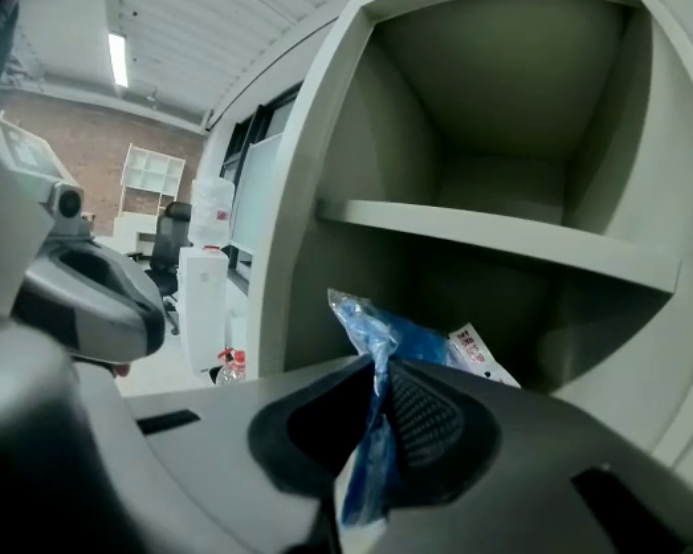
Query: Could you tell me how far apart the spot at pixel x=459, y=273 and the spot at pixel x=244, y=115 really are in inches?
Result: 146.4 inches.
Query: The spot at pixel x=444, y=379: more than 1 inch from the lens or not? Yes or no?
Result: Yes.
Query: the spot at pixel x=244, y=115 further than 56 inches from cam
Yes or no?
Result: Yes.
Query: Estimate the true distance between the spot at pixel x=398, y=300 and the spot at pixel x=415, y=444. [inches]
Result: 13.4 inches.
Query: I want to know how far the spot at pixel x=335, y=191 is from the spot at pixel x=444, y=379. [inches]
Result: 7.6 inches.
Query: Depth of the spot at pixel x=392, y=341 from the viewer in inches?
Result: 4.4 inches.
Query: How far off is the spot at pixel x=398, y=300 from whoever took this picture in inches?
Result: 16.0 inches.
